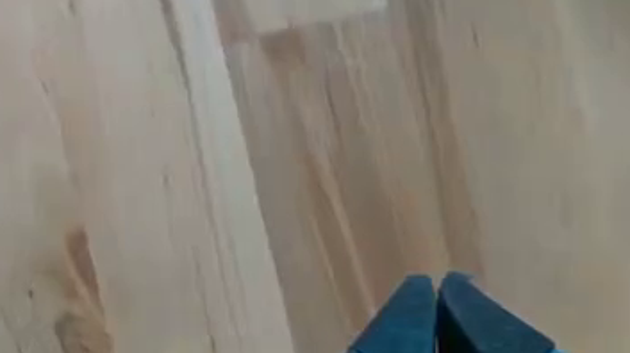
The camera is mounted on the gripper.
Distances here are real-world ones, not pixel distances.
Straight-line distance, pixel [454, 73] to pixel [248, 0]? About 2.2 inches.
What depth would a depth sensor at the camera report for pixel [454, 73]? That's 5.9 inches.
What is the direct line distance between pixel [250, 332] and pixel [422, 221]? Approximately 2.0 inches.
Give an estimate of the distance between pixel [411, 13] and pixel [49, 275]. Just about 4.4 inches.
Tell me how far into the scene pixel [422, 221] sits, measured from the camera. Depth: 5.8 inches.
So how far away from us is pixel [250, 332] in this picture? Pixel [250, 332] sits about 5.8 inches away.
